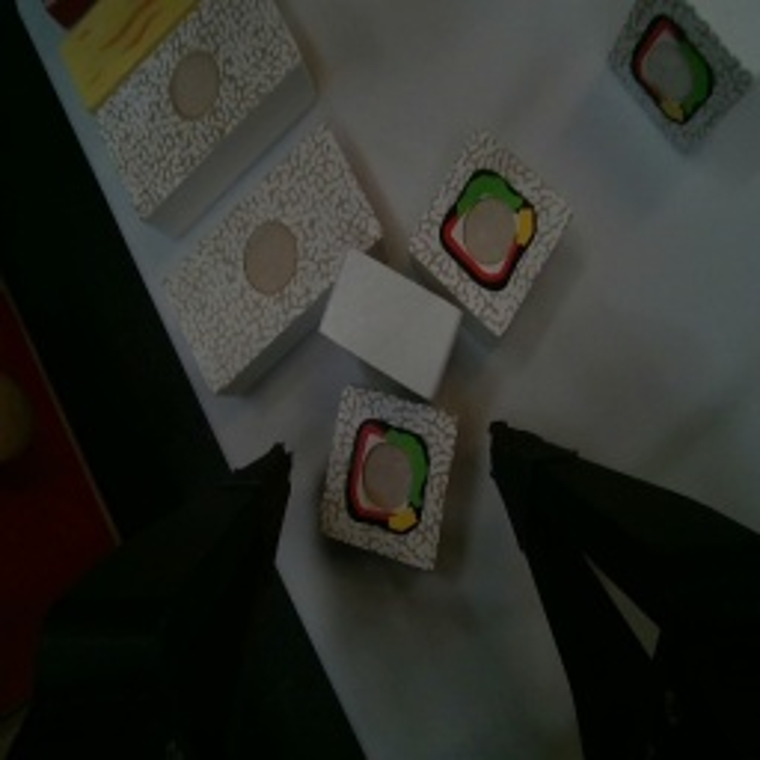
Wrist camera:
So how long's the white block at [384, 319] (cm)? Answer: 3.7 cm.
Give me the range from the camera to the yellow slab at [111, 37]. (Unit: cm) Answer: 16.9 cm.
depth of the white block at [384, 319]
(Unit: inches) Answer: 5.4 in.
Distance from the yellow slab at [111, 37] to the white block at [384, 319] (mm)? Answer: 132 mm.
